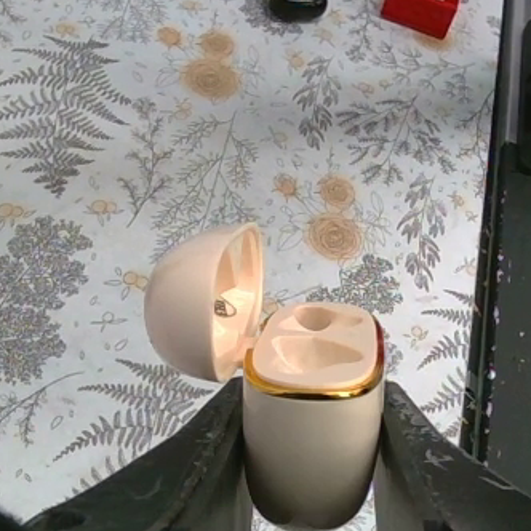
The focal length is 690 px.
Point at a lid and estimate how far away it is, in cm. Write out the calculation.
Pixel: (203, 290)
Edges: (203, 234), (203, 378)
Span in the image = 378 − 234 = 144 px
Actual span ≈ 2.4 cm
Distance = focal length × actual span ÷ span in the image = 690 × 2.4 ÷ 144 = 11.5 cm
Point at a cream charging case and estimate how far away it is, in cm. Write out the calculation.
Pixel: (312, 359)
Edges: (201, 234), (366, 493)
Span in the image = √((366 − 201)² + (493 − 234)²) = 307 px
Actual span ≈ 5.1 cm
Distance = focal length × actual span ÷ span in the image = 690 × 5.1 ÷ 307 = 11.5 cm
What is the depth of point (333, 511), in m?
0.113
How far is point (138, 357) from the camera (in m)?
0.420
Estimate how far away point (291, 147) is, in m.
0.531
